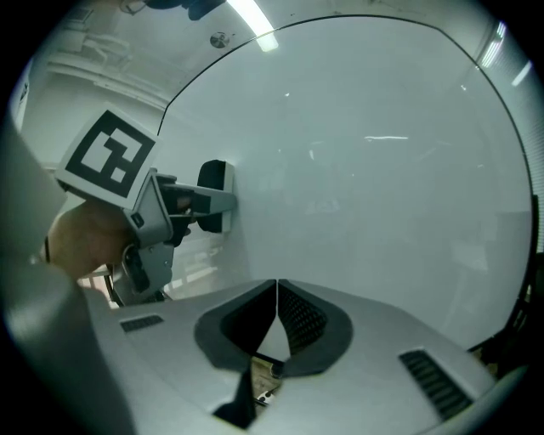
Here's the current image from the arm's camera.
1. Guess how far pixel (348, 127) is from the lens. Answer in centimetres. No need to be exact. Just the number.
12
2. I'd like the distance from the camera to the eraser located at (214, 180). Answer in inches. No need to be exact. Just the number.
7
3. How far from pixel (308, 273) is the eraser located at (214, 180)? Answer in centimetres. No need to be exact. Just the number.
18
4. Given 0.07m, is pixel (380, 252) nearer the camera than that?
no
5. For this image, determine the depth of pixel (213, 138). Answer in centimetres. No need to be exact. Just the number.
22
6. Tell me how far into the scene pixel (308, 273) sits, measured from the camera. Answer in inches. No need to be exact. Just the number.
6
